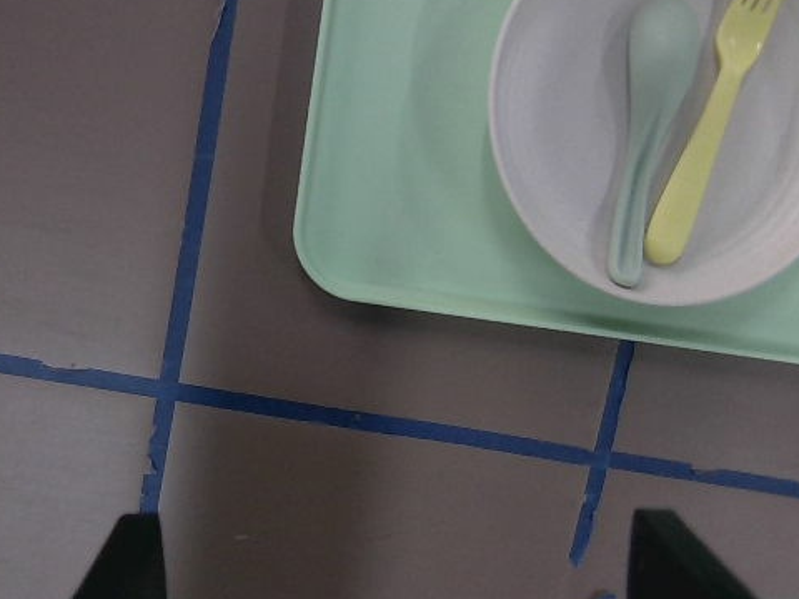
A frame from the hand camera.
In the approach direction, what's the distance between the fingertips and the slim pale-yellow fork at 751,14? 27.4 centimetres ahead.
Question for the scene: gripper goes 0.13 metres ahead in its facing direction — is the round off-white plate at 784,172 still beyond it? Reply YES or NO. YES
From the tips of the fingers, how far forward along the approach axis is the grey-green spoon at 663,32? About 26.1 centimetres.
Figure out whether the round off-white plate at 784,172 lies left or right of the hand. Should be right.
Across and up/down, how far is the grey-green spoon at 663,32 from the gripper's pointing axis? Move the gripper 14.3 centimetres right and 14.3 centimetres up.
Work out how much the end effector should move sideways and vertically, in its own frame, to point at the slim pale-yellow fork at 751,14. Move 19.1 centimetres right and 15.4 centimetres up.
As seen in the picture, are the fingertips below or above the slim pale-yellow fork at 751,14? The fingertips appear below the slim pale-yellow fork at 751,14 in the picture.
